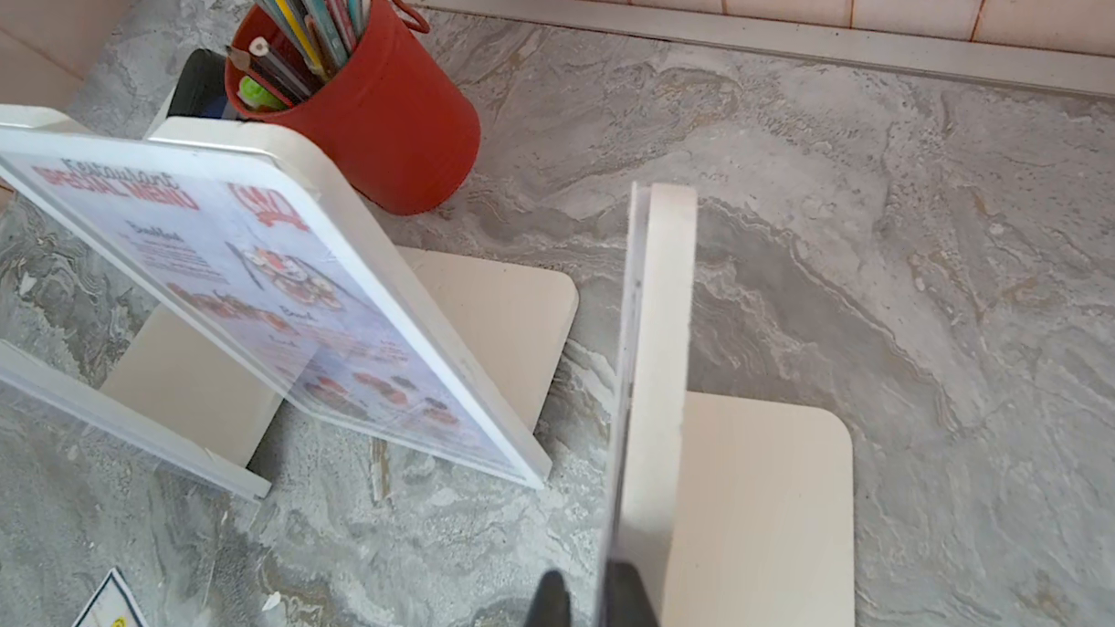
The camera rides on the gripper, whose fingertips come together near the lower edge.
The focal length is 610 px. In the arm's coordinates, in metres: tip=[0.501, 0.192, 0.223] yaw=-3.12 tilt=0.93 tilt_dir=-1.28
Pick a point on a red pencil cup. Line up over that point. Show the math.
Red pencil cup: pixel (387, 120)
Where the gripper would land: (748, 571)
Offset right in the picture ≈ -0.165 m
Offset up in the picture ≈ 0.207 m
Picture right, in the arm's axes = (cos(yaw), sin(yaw)) = (cos(-3.12), sin(-3.12)) = (-1.000, -0.022)
Picture up, in the arm's axes = (-sin(yaw), cos(yaw)) = (0.022, -1.000)
Move = offset right × picture right + offset up × picture up = -0.165 × (-1.000, -0.022) + 0.207 × (0.022, -1.000) = (0.170, -0.203) m
Goal = tip + move = (0.501, 0.192) + (0.170, -0.203) = (0.671, -0.011) m
Length of the move = √(0.170² + (-0.203)²) = 0.265 m
Lined up before moving (within 0.02 m)? 0.265 ≥ 0.02, so no
